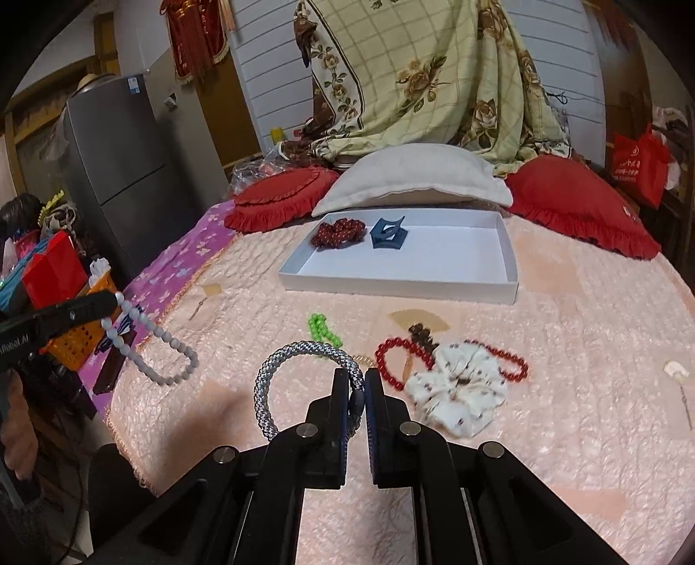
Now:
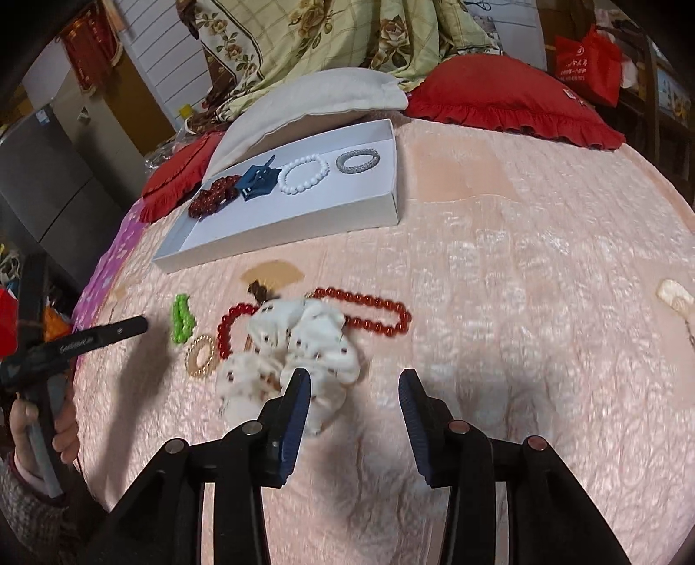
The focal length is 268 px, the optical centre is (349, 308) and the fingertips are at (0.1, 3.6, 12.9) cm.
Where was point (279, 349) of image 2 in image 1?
[459, 375]
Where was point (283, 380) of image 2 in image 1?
[460, 396]
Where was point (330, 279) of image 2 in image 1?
[472, 334]
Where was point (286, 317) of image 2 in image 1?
[468, 354]
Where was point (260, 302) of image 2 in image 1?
[422, 339]
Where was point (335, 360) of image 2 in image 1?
[498, 387]
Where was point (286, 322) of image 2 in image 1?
[468, 357]
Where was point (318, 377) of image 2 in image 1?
[488, 397]
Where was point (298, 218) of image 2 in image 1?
[446, 284]
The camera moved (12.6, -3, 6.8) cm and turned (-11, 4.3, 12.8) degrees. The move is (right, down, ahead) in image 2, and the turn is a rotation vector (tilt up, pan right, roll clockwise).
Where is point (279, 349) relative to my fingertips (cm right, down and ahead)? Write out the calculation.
Same point in image 1: (459, 375)
Lens distortion: too large to triangulate
Estimated depth ≈ 15.8 cm
Right of the camera ≈ -4.3 cm
Down from the camera ≈ 2.5 cm
From the fingertips = (right, down, depth) - fingertips = (-4.3, 2.5, 15.8) - (0.1, 3.6, 12.9) = (-4.4, -1.1, 2.9) cm
Would the fingertips close on that exact spot? no
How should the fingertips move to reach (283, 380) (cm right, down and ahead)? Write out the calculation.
Same point in image 1: (460, 396)
Lens distortion: too large to triangulate
Estimated depth ≈ 14.3 cm
Right of the camera ≈ -3.7 cm
Down from the camera ≈ 4.0 cm
From the fingertips = (right, down, depth) - fingertips = (-3.7, 4.0, 14.3) - (0.1, 3.6, 12.9) = (-3.8, 0.4, 1.4) cm
Would the fingertips close on that exact spot? maybe
